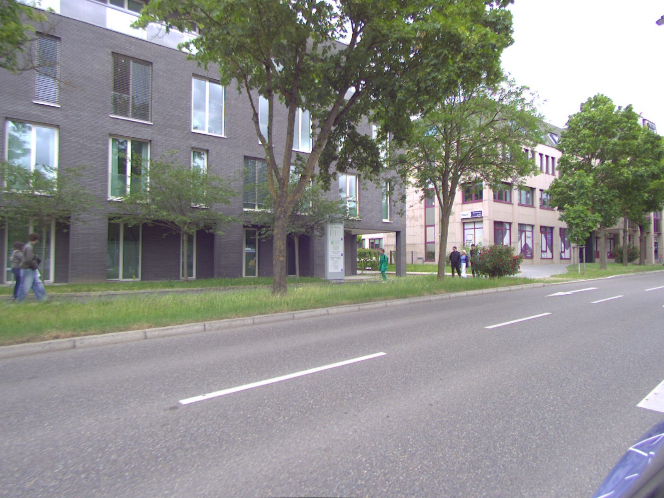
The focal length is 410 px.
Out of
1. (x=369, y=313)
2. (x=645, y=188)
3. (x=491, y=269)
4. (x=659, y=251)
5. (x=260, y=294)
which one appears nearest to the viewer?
(x=369, y=313)

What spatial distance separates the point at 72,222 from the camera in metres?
14.3

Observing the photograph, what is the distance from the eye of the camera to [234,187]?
20.3 metres

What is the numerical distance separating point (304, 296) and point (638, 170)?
86.9 feet

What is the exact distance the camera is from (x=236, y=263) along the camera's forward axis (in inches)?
800

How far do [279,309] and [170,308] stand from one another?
7.45ft

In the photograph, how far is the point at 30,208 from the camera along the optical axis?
1221 cm

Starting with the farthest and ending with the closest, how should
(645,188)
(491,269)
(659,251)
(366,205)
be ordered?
(659,251) > (645,188) > (366,205) > (491,269)

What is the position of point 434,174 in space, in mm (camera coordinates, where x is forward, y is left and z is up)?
(16470, -4028, 2836)

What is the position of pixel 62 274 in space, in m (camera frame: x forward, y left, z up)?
(16.99, 11.46, -1.07)

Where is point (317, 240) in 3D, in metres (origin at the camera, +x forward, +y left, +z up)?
(23.36, 0.84, 0.47)

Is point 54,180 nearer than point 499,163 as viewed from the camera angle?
Yes

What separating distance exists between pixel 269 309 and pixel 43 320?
13.2 feet

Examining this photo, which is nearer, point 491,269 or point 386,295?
point 386,295

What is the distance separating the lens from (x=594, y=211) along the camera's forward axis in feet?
95.0

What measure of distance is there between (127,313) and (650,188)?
122 feet

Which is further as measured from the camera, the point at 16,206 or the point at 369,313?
the point at 16,206

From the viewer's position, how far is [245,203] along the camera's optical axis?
76.8 ft

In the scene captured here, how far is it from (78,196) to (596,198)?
3088 centimetres

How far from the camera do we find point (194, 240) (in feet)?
67.7

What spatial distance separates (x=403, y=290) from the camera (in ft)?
40.6

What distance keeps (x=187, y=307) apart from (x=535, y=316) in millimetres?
7679

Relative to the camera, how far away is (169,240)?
1972 centimetres
